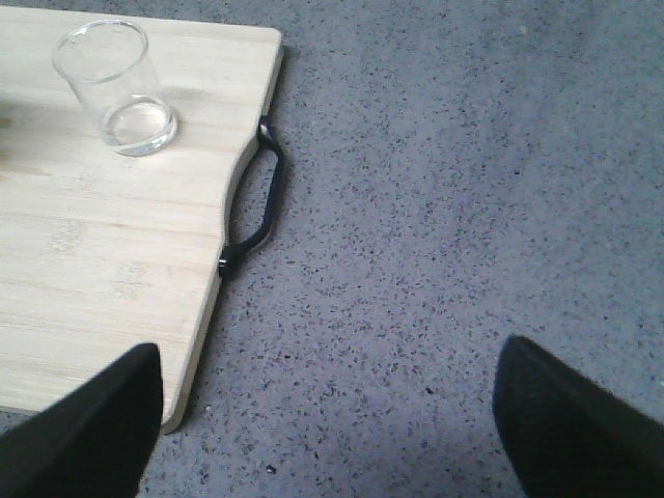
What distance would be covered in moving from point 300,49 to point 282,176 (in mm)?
121

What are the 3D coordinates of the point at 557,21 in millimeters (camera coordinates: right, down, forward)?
(172, -169, 399)

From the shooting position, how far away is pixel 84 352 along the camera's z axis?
0.798ft

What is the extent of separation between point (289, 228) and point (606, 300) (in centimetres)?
17.9

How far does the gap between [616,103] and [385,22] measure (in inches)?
7.03

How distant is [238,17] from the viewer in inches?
15.91

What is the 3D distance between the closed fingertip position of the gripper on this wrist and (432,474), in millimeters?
144

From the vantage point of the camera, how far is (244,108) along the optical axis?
12.89 inches

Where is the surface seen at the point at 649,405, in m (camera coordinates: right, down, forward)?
(0.152, 0.081, 0.247)

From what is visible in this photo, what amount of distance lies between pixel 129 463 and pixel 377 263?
0.668 feet

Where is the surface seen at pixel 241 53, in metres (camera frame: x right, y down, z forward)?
(-0.066, -0.128, 0.355)

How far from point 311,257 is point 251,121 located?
0.098 m

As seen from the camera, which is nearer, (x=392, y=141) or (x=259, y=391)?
(x=259, y=391)

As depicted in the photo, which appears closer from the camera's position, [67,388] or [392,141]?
[67,388]

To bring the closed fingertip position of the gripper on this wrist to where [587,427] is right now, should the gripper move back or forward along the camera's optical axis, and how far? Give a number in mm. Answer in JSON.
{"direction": "back", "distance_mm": 36}

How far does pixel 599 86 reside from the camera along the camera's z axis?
0.361m

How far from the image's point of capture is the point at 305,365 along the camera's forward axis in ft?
0.844

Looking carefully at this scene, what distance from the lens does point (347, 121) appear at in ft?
1.132

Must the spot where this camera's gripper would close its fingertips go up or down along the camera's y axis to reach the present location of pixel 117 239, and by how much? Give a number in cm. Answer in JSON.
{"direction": "up", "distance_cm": 3.1}

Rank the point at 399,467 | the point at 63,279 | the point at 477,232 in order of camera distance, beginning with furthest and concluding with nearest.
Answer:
the point at 477,232
the point at 63,279
the point at 399,467

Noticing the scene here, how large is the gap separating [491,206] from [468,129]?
0.064 m

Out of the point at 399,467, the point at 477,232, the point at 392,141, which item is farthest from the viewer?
the point at 392,141

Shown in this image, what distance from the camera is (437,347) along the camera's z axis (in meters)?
0.263

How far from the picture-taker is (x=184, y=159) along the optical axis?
1.004 feet

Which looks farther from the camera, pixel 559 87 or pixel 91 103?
pixel 559 87

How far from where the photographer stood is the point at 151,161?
0.306 meters

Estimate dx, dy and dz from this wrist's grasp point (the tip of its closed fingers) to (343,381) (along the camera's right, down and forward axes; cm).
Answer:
(0.3, 4.0, 13.6)
